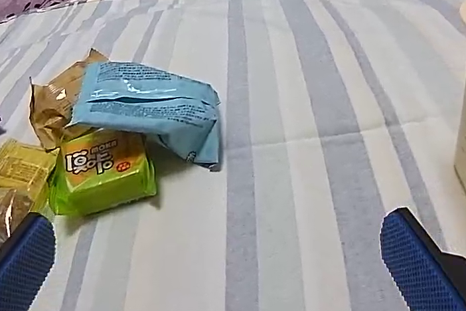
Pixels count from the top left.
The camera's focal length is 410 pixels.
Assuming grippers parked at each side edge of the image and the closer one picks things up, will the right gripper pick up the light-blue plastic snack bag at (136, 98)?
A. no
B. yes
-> A
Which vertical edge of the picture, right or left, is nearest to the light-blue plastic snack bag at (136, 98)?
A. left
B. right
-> A
